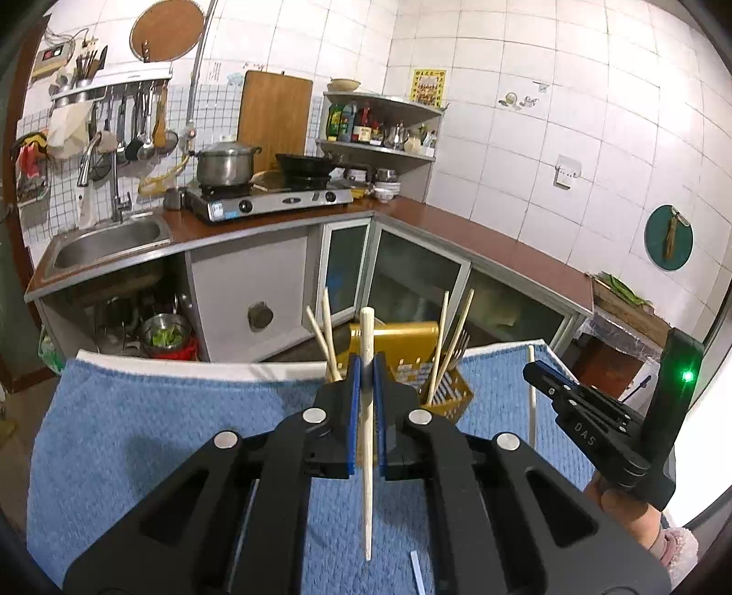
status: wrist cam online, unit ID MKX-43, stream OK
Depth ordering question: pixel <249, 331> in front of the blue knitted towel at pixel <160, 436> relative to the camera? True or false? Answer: False.
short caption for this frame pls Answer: Gripper working in a tiled kitchen
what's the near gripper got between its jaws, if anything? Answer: It's holding a pale, wooden-looking stick, likely a chopstick.
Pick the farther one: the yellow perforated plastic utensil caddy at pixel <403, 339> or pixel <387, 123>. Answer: Pixel <387, 123>.
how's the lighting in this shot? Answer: It's bright and even enough to see the scene clearly, with a very bright patch at the right edge.
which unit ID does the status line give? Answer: The unit ID is MKX-43.
